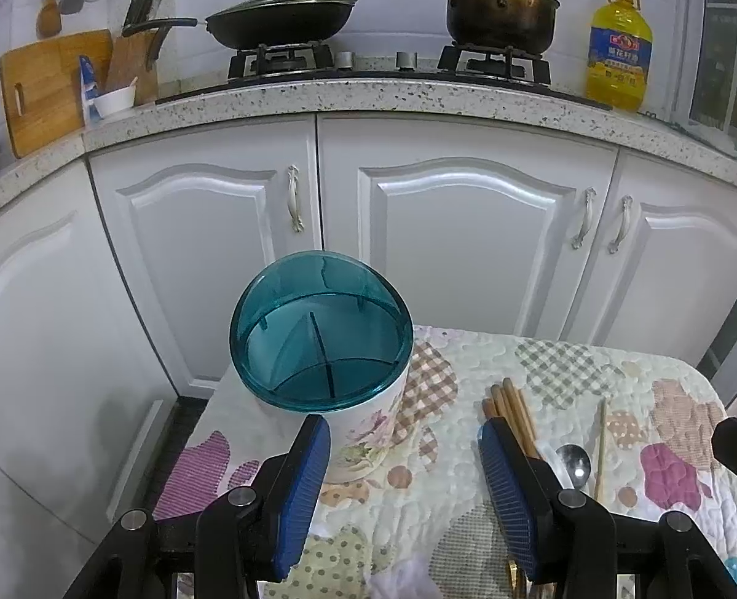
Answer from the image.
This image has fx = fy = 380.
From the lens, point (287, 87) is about 17.0 in away.
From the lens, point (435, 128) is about 18.4 in away.
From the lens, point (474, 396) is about 13.3 in away.
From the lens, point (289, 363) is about 10.8 in away.
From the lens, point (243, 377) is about 8.4 in away.
